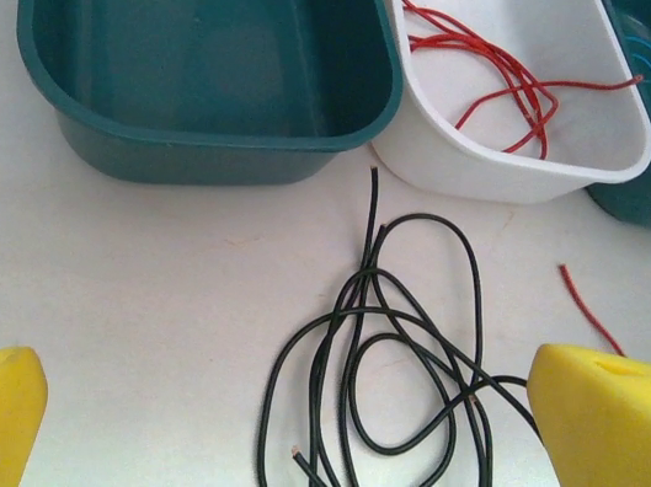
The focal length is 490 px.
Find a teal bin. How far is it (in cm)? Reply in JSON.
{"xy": [204, 37], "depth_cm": 28.0}
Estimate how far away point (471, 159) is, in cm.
23.2
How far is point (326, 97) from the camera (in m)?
0.278
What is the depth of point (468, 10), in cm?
37.1
